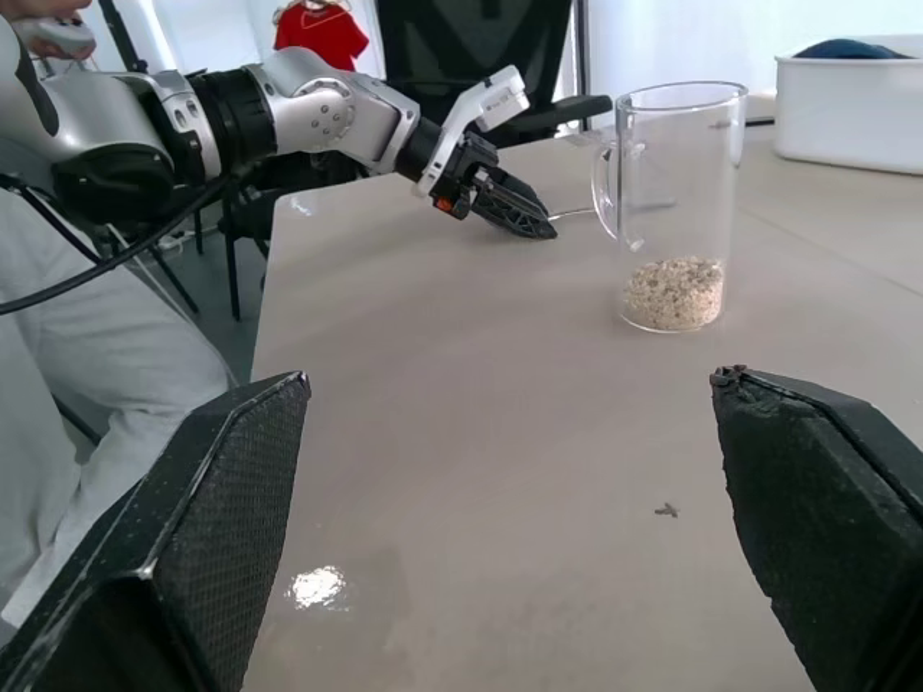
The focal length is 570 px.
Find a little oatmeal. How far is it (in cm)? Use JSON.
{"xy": [674, 293], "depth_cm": 30.7}
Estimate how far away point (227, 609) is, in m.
0.066
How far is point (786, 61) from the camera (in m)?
0.470
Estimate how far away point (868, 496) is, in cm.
6.1
